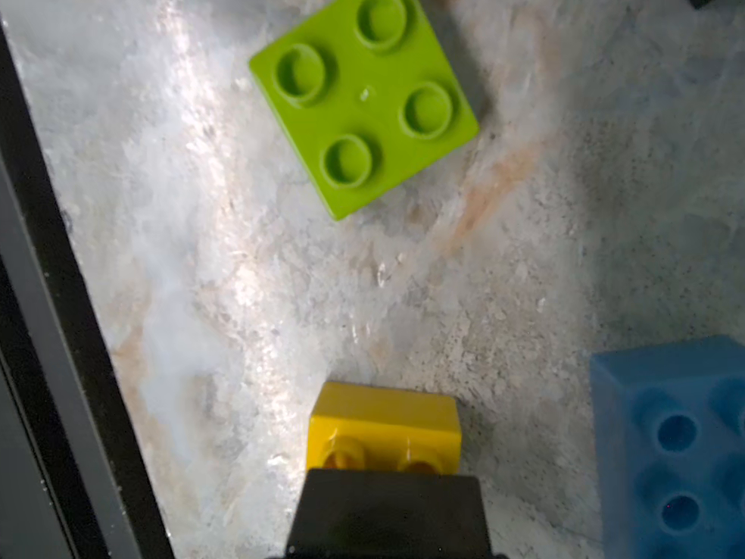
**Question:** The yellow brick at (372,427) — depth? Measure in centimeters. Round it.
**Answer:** 10 cm

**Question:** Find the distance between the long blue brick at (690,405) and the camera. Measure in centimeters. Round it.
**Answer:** 10 cm

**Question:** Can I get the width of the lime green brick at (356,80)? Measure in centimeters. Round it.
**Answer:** 3 cm

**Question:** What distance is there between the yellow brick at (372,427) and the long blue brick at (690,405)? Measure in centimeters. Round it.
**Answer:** 6 cm

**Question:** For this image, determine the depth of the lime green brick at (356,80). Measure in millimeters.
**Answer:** 89 mm

